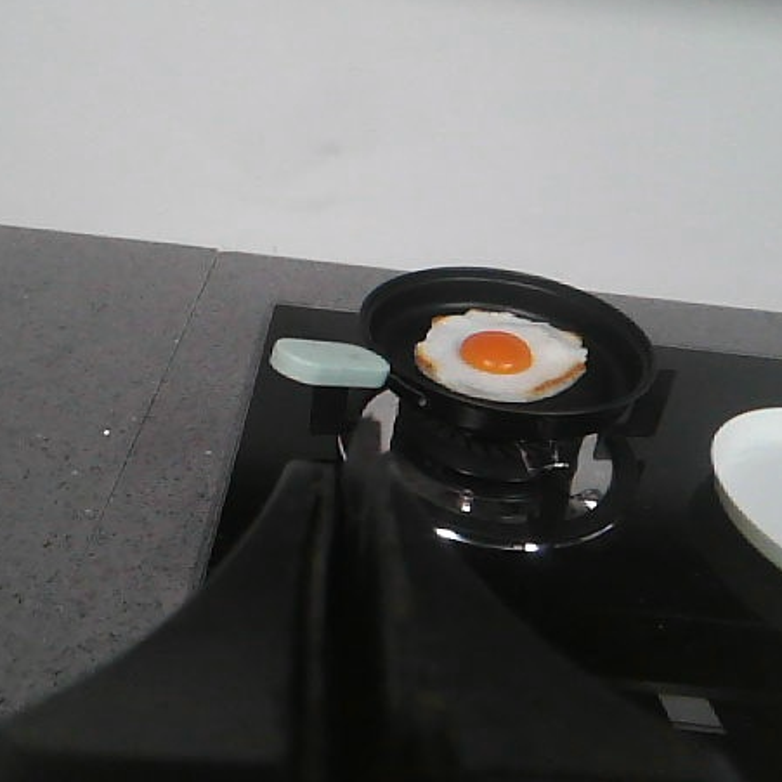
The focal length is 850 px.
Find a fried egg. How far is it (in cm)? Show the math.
Pixel: (500, 358)
Endpoints: (421, 343), (585, 370)
Span in pixels = sqrt((585 - 421)**2 + (370 - 343)**2) = 166 px
True span ~ 9.4 cm
Distance = focal length * true span / span in pixels = 850 * 9.4 / 166 = 48.1 cm
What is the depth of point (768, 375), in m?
0.651
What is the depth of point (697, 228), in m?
0.731
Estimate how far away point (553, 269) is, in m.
0.756
